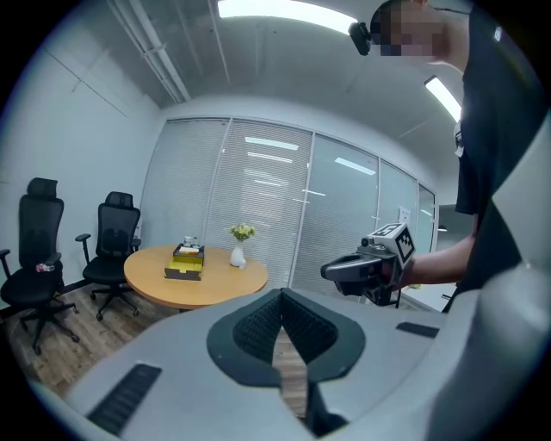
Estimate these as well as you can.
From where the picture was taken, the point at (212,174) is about 1.42 m away.
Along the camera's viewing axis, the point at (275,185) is 1.47 m out.
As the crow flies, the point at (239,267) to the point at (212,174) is 1.15 m.
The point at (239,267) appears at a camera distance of 0.93 m.
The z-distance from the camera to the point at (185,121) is 1.39 m.
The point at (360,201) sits 1.54 m from the camera.
